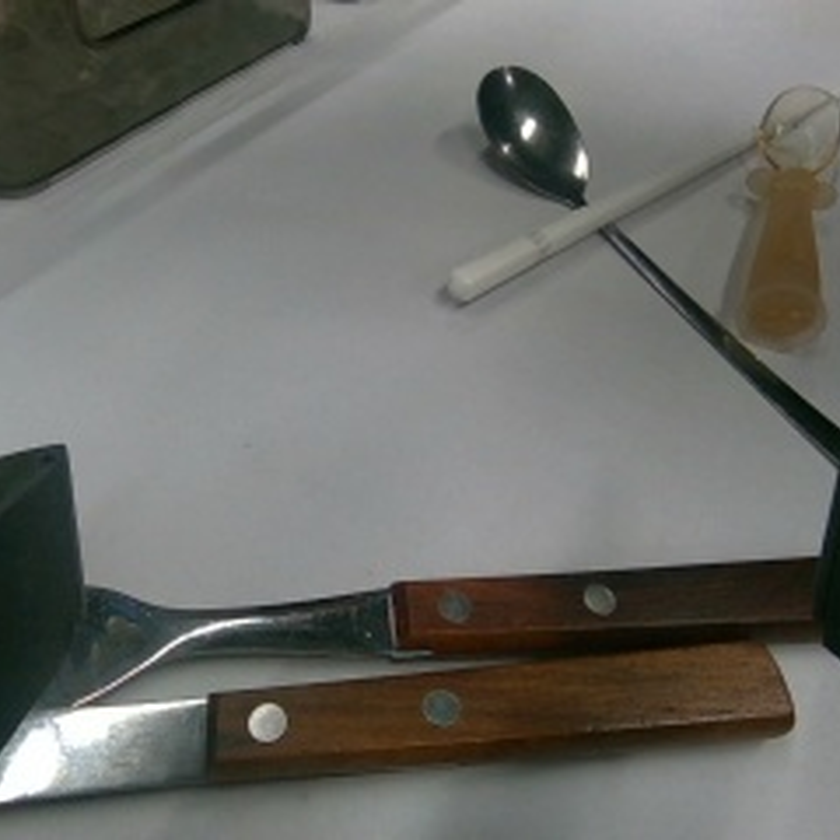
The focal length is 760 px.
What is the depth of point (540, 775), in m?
0.126
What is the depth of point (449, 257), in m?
0.214
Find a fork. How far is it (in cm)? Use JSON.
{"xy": [586, 610], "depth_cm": 13.5}
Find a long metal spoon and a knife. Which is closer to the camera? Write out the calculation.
Long metal spoon: pixel (533, 152), depth ≈ 23.5 cm
Knife: pixel (586, 705), depth ≈ 12.3 cm
Comparison: 12.3 < 23.5
Closer: knife
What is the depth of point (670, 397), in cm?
18.7
